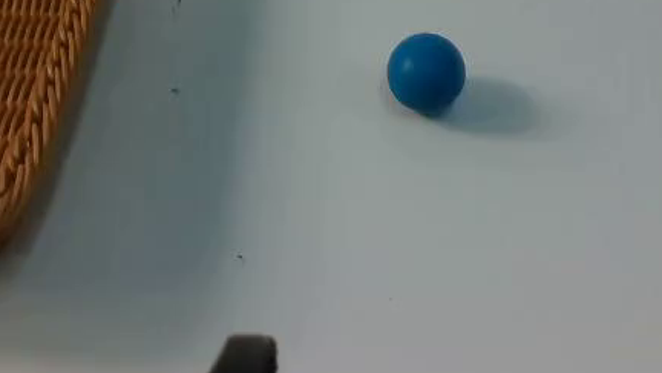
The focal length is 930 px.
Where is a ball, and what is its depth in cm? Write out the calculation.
Pixel: (423, 72)
Edge pixels: (389, 54), (462, 90)
Apparent size = sqrt((462 - 389)^2 + (90 - 54)^2) = 81 px
Physical size: about 4.3 cm
Depth = focal length * physical size / apparent size = 930 * 4.3 / 81 = 49.4 cm
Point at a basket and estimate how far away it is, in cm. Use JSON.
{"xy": [68, 72], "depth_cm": 44.4}
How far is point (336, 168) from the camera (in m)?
0.48
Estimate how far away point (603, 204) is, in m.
0.47
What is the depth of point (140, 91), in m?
0.51
